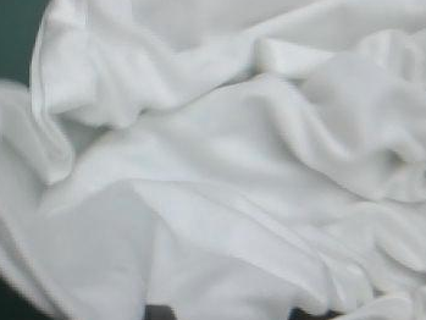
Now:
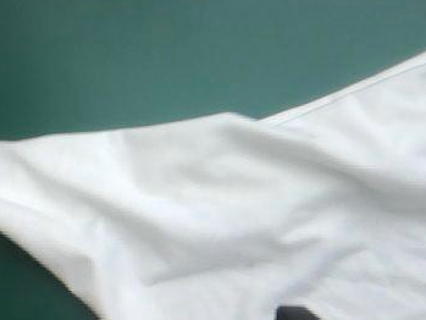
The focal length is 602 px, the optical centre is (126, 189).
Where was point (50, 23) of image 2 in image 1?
out of view
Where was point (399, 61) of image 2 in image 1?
out of view
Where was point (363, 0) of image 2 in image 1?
out of view
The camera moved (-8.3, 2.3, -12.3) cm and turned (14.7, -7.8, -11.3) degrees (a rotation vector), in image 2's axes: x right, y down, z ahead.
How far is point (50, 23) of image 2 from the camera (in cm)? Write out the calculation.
Match in image 1: out of view, so can't triangulate
Estimated depth ~ 47.0 cm
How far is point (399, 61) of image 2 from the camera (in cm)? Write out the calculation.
Match in image 1: out of view, so can't triangulate
Estimated depth ~ 43.5 cm
